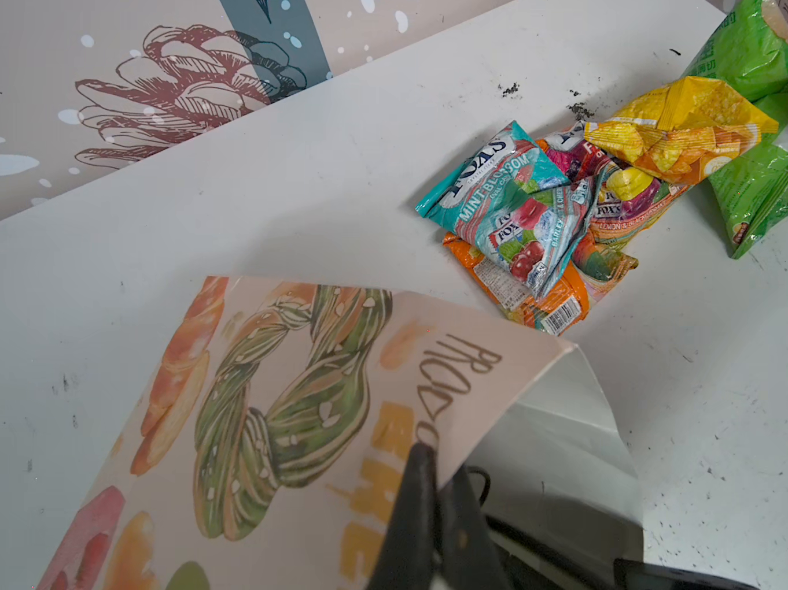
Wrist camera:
What's the minimum gripper opening that fits around the teal packet seen at [505, 202]? I need it in millimeters.
Maybe 126 mm.
I'd like the distance from the camera to the teal packet seen at [505, 202]. I need it in millimeters.
Estimated at 352 mm.
How far do you reckon the teal packet seen at [505, 202] is from the yellow packet seen at [691, 125]? I need it in millimeters.
Somewhere around 170 mm.
How far is the yellow packet seen at [691, 125] from me, looking through this camera? I need it in millimeters.
The depth is 339 mm.
